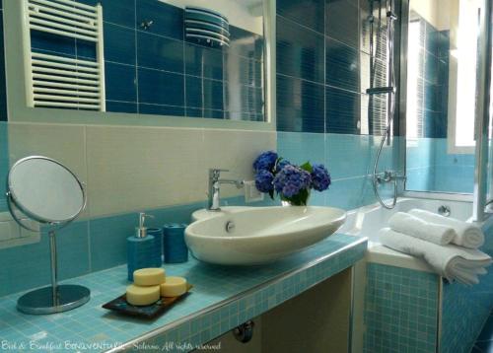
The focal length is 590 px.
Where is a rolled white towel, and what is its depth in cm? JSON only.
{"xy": [459, 227], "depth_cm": 196.0}
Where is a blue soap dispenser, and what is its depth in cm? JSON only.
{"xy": [140, 248], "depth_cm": 153.2}
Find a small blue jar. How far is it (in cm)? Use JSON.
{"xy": [175, 244], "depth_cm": 165.6}
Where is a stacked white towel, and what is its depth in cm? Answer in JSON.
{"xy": [439, 244], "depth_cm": 192.3}
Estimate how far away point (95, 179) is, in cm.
157.2
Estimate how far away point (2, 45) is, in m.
1.404
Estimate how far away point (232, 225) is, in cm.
180.4
